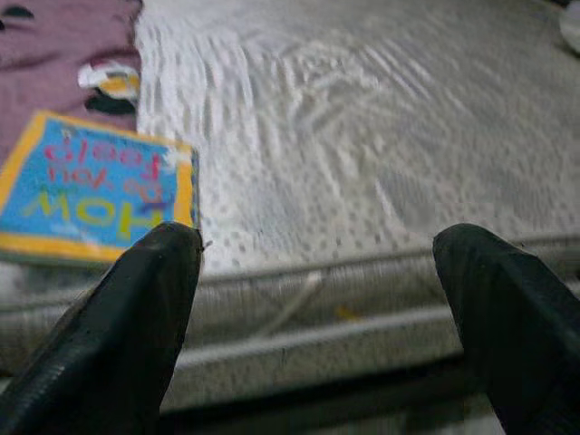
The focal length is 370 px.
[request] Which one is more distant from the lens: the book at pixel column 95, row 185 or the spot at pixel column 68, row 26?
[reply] spot at pixel column 68, row 26
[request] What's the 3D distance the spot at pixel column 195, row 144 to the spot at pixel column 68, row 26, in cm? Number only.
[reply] 37.3
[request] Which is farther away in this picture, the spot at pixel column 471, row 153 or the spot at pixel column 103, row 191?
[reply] spot at pixel column 471, row 153
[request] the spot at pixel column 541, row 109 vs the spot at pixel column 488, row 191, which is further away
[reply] spot at pixel column 541, row 109
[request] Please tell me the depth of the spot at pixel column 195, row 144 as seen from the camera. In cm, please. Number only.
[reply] 45.0
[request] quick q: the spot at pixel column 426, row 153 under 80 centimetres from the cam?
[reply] yes
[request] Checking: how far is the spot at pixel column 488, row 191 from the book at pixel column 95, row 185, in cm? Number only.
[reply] 42.7
